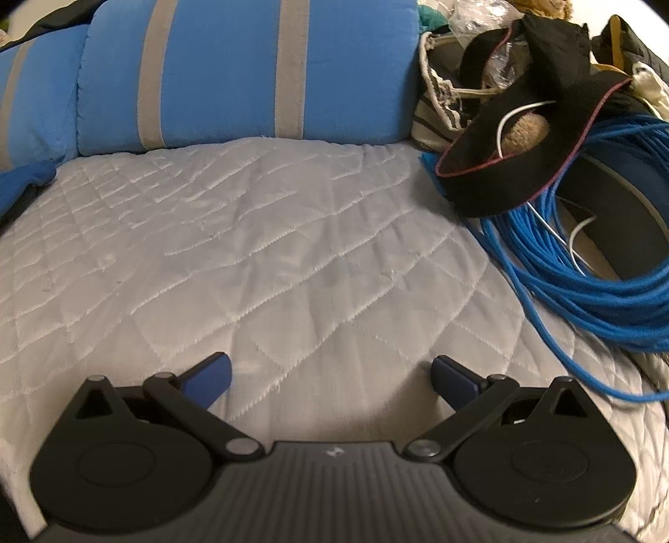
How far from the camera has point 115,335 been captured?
0.14 metres

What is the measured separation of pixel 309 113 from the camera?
0.39 meters

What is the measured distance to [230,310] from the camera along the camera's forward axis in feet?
0.55

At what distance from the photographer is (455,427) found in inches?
2.48

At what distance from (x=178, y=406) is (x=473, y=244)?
0.25 m

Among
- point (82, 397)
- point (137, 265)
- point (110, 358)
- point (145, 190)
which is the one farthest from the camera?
point (145, 190)

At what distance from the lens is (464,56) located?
32.2cm

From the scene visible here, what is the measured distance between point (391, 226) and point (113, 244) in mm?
239

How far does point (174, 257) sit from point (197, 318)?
6.6 cm

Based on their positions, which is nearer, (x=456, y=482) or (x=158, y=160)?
(x=456, y=482)

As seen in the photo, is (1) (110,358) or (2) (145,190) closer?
(1) (110,358)

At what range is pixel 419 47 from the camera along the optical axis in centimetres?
34.5

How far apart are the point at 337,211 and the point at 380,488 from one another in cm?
23.4

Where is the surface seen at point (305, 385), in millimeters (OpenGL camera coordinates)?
(-13, -46, -137)

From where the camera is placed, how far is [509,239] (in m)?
0.25

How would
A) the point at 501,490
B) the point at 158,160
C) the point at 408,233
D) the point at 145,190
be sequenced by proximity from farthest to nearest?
the point at 158,160
the point at 145,190
the point at 408,233
the point at 501,490

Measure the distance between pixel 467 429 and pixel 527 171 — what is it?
0.860 feet

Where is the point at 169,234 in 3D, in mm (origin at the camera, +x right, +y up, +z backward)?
(-134, 41, -225)

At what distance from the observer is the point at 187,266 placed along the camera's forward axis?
0.631ft

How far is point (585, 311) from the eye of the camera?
0.18m

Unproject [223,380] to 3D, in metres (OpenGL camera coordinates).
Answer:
(-0.048, -0.041, -0.124)

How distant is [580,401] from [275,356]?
0.13 metres
